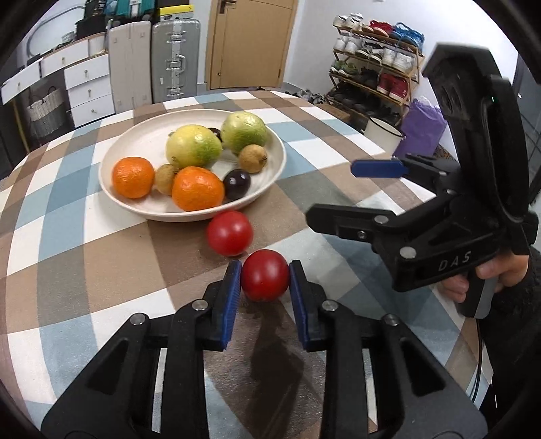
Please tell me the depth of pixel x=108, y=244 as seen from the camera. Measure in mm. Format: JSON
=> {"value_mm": 134}
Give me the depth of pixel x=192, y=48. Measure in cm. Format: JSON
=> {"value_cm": 105.2}
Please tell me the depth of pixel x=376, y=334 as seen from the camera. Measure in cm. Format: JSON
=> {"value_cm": 6.2}
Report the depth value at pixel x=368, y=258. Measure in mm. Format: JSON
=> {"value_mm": 165}
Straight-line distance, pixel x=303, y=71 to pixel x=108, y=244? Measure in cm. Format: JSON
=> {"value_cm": 239.1}
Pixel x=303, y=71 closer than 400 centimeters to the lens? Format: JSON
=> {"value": true}
